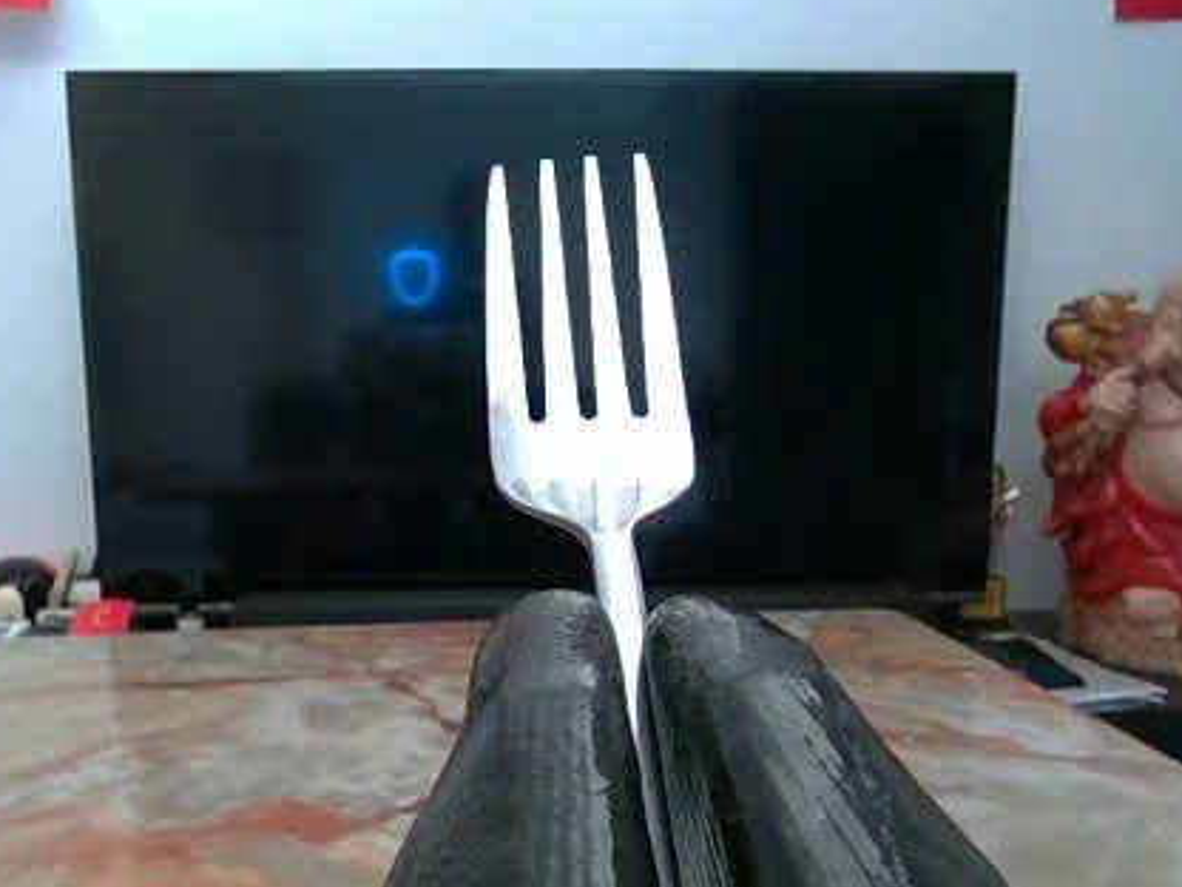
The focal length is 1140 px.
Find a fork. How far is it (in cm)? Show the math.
Location: (595, 476)
Edge pixels: (493, 452), (688, 428)
Apparent size = √((688 − 493)² + (452 − 428)²) = 196 px
Actual size ≈ 2.3 cm
Depth = focal length × actual size ÷ apparent size = 1140 × 2.3 ÷ 196 = 13.4 cm
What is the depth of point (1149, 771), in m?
0.534
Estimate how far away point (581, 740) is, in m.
0.073
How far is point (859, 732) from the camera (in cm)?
7.4
